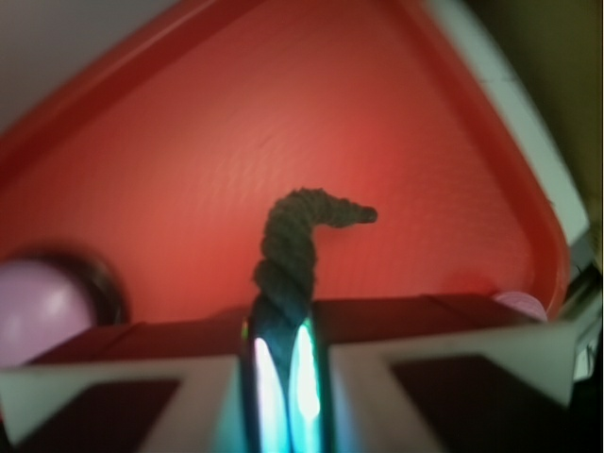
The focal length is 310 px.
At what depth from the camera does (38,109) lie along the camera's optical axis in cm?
18.7

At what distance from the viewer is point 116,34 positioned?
0.623ft

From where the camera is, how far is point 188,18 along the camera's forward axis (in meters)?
0.193

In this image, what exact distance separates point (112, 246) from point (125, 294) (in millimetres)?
32

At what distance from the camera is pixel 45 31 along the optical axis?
7.29 inches

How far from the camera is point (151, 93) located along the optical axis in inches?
7.60

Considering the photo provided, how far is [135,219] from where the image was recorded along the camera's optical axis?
0.644 ft

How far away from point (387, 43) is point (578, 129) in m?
0.152

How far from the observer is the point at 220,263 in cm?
20.2

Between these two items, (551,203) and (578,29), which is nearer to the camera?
(578,29)

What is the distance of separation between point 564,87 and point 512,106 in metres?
0.036

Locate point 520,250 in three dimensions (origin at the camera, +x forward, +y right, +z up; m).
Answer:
(0.221, 0.174, -0.015)

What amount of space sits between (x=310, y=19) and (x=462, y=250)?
7.49 inches

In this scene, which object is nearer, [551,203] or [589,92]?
[589,92]

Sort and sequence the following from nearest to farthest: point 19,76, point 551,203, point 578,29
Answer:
point 578,29
point 19,76
point 551,203

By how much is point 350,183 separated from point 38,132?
20.6cm

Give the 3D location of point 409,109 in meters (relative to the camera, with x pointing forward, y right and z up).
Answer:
(0.209, 0.084, 0.083)

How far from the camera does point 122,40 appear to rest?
0.624 ft

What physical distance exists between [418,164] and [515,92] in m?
0.101

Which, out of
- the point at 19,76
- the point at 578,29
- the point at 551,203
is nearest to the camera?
the point at 578,29

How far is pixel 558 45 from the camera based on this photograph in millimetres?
173

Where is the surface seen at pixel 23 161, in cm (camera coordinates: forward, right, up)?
(18.8, -17.1, 4.5)
